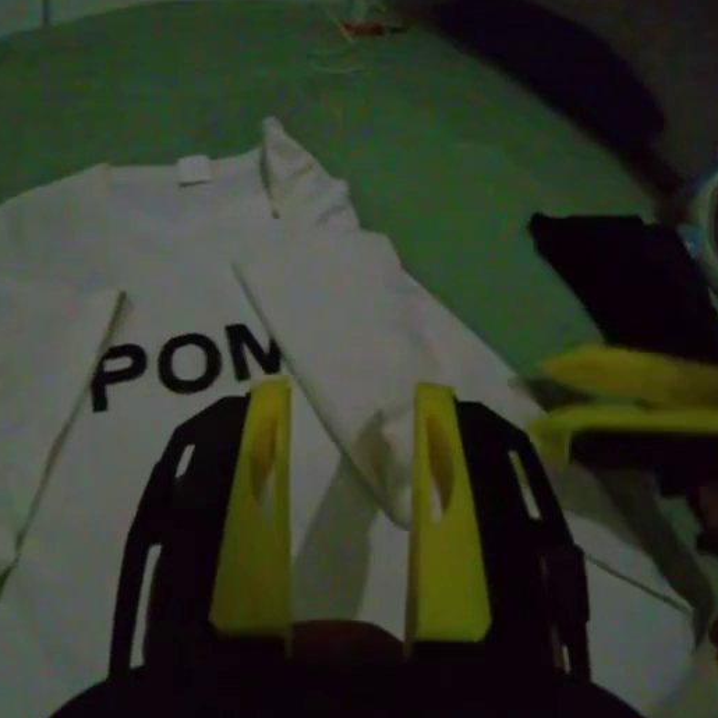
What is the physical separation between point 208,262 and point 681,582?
59.3 centimetres

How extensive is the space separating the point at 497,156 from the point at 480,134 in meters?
0.079

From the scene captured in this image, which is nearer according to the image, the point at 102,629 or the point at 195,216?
the point at 102,629

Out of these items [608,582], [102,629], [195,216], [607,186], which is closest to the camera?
[102,629]

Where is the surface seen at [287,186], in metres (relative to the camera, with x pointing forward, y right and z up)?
(0.419, -0.078, 0.195)

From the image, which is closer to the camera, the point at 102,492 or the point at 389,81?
the point at 102,492

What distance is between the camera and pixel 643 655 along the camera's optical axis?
0.798 feet

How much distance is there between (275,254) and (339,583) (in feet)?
0.970

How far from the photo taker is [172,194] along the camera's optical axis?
390mm

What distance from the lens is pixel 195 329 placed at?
0.315 meters

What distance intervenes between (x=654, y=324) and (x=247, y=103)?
66.2cm

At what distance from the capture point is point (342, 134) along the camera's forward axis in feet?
1.771

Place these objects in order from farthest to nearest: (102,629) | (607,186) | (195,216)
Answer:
(607,186), (195,216), (102,629)

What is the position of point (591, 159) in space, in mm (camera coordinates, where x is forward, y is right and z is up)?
(787, 547, 491)

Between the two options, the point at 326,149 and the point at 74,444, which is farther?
the point at 326,149

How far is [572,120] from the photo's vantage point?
3.066 feet

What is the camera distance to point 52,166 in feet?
1.314

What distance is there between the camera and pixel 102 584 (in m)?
0.201

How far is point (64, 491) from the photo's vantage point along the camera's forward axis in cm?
22.3

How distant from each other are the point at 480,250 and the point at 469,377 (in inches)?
7.34

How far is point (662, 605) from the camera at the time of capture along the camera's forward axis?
0.899 ft

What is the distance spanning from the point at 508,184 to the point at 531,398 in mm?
389

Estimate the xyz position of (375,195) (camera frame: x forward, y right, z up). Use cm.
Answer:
(46.4, 2.0, 20.0)
